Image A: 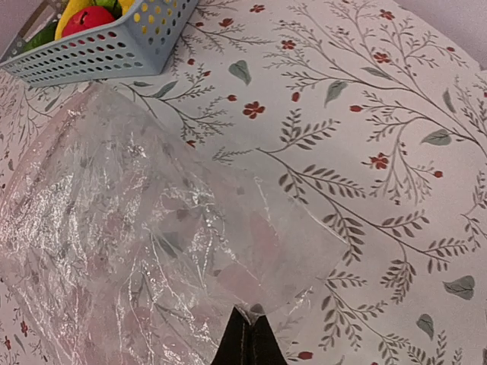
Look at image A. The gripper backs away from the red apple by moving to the right.
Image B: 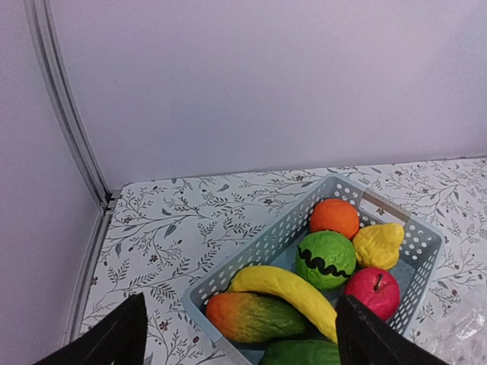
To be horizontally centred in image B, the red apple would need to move left.
